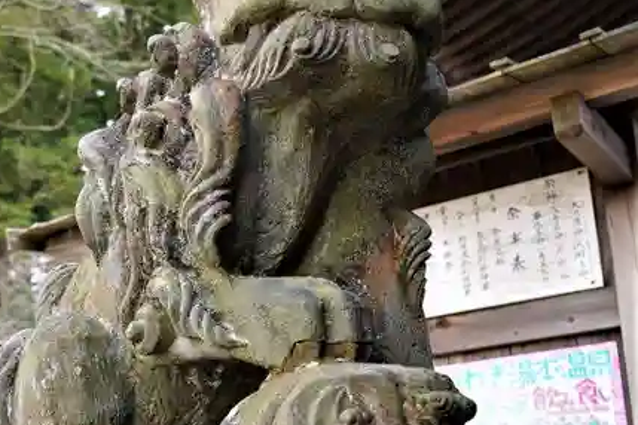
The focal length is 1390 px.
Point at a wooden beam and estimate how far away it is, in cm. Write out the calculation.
Pixel: (525, 323)
Edges: (432, 338), (616, 306)
Size in pixels = √((616 - 432)² + (338 - 306)²) = 187 px
Physical size ≈ 53.1 cm
Depth = focal length · physical size / size in pixels = 1390 · 53.1 / 187 = 394.7 cm
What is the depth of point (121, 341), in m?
2.033
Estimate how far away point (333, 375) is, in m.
1.798
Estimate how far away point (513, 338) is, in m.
3.961
